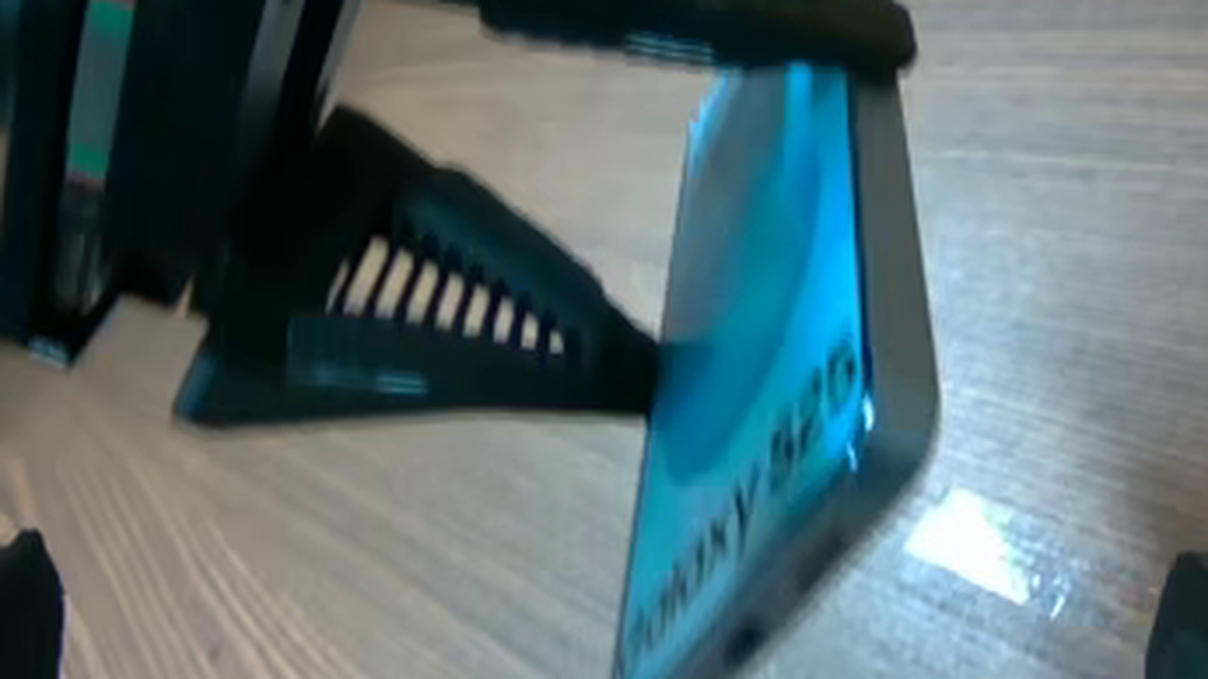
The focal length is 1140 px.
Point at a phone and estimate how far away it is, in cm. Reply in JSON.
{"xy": [793, 421], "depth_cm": 11.8}
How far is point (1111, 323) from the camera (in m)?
0.27
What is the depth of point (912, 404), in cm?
10.5
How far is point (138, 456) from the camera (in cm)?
56.4
